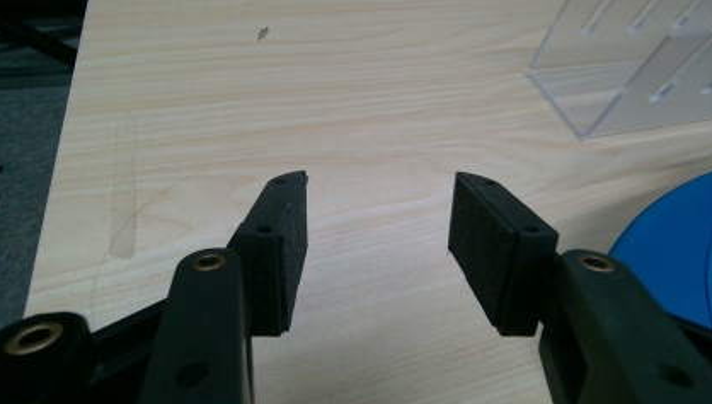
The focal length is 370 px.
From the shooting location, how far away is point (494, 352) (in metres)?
0.14

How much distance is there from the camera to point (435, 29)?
0.28 m

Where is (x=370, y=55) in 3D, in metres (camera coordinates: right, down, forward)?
(0.010, -0.098, 0.247)

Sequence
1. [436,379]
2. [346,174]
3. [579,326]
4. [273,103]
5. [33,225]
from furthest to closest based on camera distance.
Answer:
1. [33,225]
2. [273,103]
3. [346,174]
4. [436,379]
5. [579,326]

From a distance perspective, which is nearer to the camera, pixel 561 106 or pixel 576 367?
pixel 576 367

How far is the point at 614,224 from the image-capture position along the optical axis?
0.19 m

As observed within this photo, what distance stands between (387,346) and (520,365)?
52 mm

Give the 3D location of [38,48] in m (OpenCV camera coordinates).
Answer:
(-0.888, -0.429, 1.019)

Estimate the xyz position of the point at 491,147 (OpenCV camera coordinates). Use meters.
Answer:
(0.077, -0.031, 0.210)

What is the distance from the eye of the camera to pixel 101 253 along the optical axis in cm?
14.9

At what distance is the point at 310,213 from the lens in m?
0.17

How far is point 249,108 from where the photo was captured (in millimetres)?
206

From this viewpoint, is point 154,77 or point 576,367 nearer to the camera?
point 576,367

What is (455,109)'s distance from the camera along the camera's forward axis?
0.737ft

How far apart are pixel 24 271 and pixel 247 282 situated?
0.98 meters

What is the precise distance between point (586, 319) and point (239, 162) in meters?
0.16

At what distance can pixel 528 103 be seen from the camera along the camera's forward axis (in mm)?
237

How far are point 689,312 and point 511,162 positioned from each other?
100 millimetres

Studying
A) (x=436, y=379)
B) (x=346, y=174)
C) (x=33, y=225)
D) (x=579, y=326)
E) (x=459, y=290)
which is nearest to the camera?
(x=579, y=326)

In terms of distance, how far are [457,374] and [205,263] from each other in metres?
0.11

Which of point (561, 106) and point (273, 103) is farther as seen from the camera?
point (561, 106)

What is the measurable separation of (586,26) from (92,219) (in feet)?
0.96

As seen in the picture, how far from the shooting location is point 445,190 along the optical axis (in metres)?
0.19
